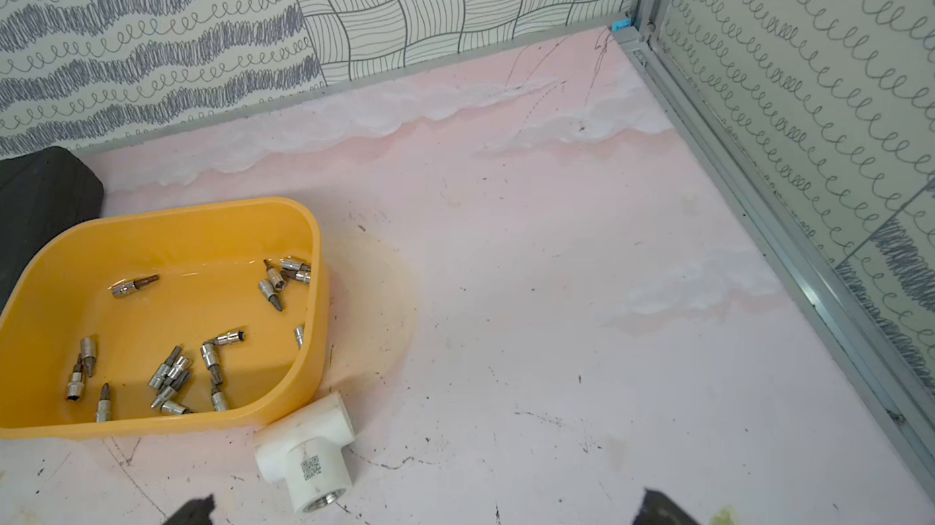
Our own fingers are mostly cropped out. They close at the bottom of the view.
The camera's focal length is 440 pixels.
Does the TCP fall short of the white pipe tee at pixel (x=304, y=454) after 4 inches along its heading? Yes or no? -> Yes.
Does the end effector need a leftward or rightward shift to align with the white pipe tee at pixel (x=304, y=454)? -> left
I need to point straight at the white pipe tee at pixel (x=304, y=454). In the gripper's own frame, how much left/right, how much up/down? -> 2.9 inches left, 5.4 inches down.
